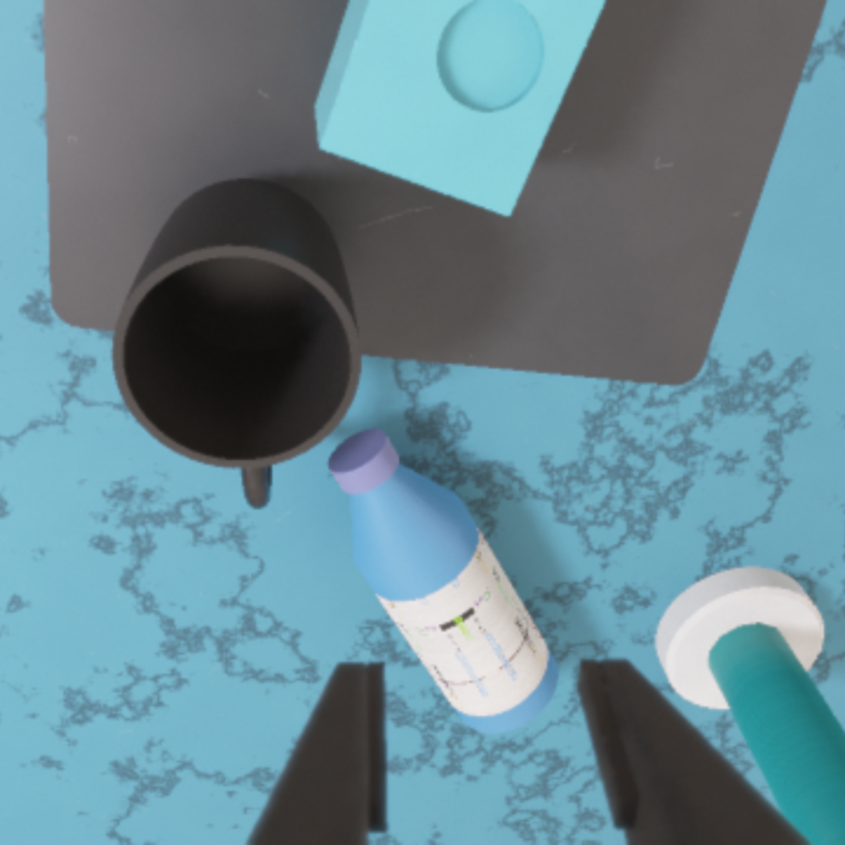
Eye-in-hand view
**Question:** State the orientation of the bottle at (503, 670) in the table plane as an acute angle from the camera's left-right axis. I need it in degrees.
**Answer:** 64°

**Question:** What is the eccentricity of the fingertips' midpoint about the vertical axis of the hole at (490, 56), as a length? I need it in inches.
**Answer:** 2.5 inches

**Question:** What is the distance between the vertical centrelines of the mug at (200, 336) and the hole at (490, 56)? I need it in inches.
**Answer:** 5.2 inches

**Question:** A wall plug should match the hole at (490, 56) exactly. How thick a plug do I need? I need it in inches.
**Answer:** 1.4 inches

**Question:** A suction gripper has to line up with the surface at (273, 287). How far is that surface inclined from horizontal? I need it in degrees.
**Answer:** 0°

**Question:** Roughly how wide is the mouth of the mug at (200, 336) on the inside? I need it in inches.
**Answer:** 3.1 inches

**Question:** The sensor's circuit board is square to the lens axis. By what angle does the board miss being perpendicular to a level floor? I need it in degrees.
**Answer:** 60°

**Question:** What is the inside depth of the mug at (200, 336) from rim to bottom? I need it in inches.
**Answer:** 3.5 inches

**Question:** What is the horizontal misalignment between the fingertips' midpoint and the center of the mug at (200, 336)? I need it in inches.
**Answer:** 2.7 inches

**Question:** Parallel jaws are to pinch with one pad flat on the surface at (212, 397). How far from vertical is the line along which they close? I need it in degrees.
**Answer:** 88°

